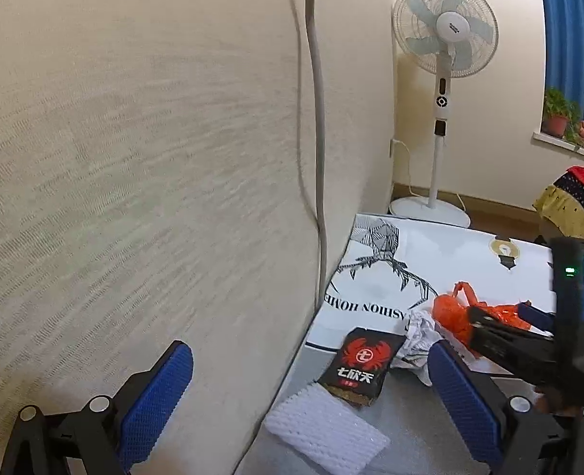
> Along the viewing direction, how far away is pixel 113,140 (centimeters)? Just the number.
8.4
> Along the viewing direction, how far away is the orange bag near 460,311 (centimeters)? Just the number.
27.8
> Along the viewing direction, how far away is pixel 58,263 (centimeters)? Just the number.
7.0
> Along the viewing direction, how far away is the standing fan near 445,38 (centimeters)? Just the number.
79.4
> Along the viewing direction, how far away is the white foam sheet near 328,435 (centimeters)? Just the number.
19.4
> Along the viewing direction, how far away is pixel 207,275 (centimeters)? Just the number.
14.9
